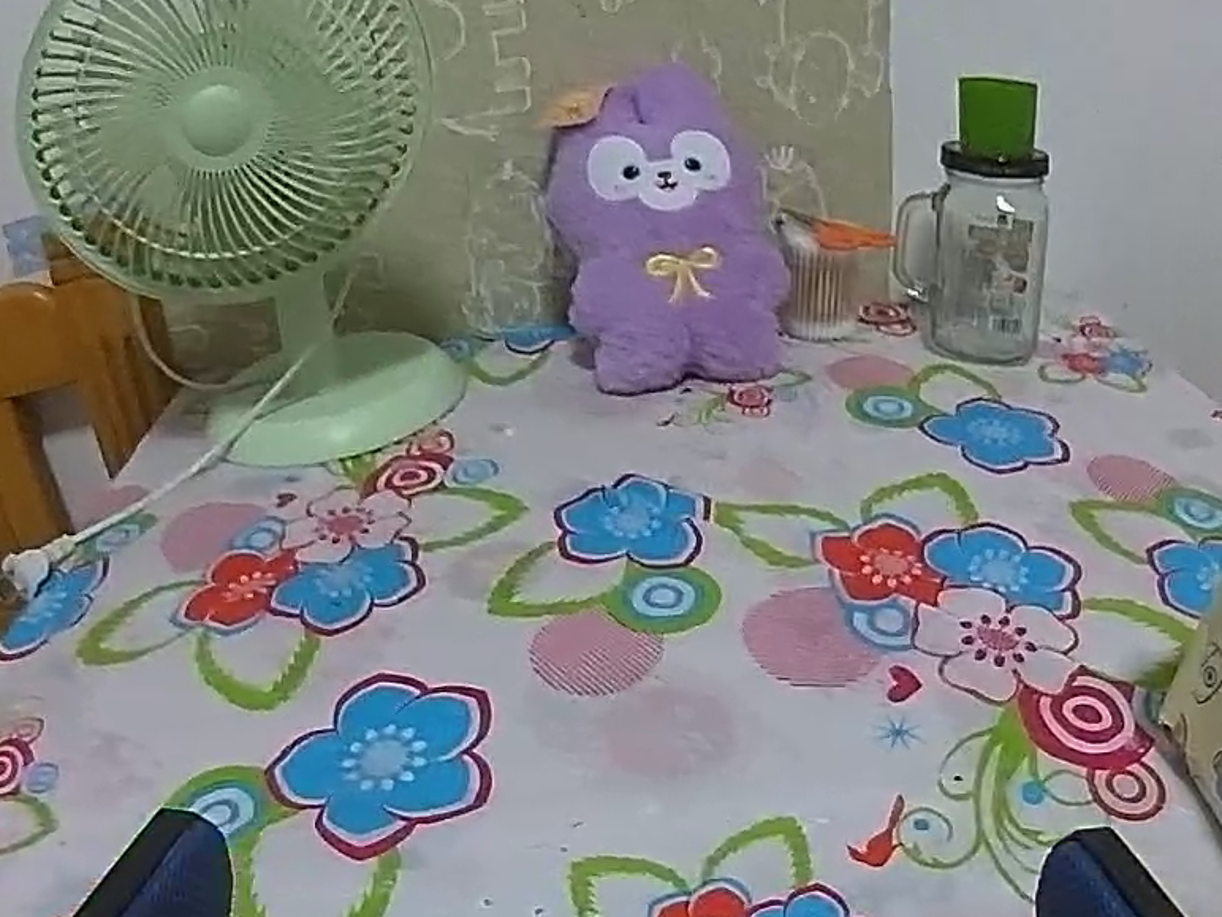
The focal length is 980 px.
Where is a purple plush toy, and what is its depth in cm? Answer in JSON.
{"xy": [657, 195], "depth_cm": 57.9}
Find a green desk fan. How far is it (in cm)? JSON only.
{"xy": [225, 89], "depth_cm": 39.8}
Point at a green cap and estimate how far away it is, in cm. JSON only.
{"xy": [999, 110], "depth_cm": 53.6}
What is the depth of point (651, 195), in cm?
58.0
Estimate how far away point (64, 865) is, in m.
0.299
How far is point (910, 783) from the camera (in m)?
0.317
